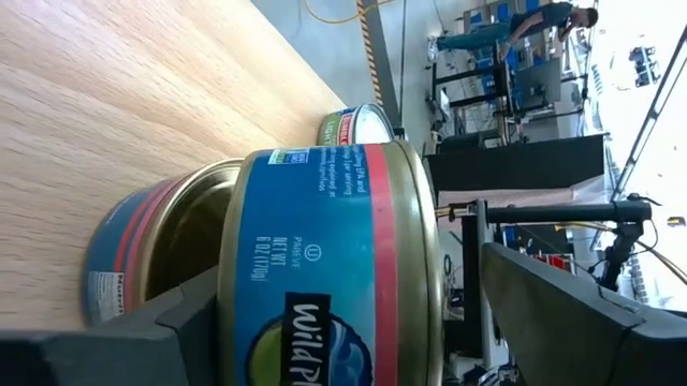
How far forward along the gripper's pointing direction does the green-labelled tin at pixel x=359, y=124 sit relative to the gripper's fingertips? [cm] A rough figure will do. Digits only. 16
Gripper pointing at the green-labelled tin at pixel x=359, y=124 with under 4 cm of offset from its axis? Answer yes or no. Yes.
